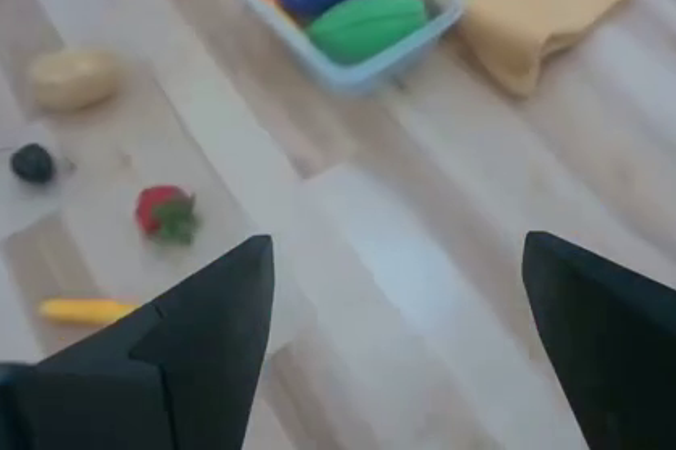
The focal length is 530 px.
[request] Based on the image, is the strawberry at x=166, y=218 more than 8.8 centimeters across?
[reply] Nope
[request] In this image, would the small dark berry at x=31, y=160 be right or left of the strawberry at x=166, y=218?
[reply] left
